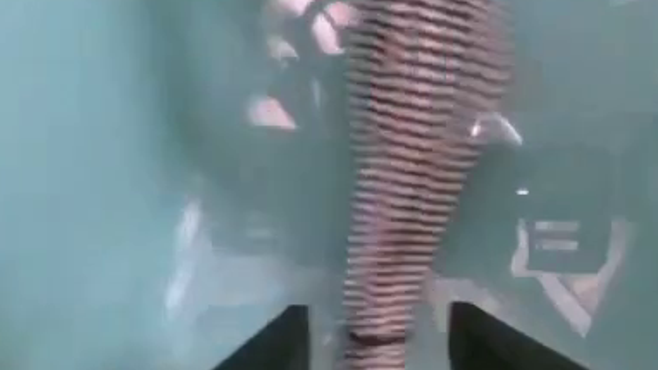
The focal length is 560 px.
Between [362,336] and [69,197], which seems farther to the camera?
[69,197]

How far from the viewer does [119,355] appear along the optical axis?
152mm

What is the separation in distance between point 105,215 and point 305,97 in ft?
0.198

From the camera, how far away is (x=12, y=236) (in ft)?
0.485

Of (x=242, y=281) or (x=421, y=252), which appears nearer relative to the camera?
(x=421, y=252)

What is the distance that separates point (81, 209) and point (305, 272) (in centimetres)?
6.0

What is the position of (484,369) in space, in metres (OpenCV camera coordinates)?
(0.024, 0.028, 0.083)

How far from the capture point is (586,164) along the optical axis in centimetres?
12.5

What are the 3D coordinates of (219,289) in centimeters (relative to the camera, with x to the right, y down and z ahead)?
(-2.9, 2.8, 14.5)

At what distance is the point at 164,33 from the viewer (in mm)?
132

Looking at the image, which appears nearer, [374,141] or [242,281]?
[374,141]

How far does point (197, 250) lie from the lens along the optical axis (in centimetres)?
14.3

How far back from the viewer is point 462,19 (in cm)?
10.9

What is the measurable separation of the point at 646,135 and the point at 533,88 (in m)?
0.027

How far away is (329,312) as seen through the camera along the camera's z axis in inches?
5.56

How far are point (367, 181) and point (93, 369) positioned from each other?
0.101 m

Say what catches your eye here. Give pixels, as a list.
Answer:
- striped silver-grey cable [417,126]

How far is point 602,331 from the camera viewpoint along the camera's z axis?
0.133 meters
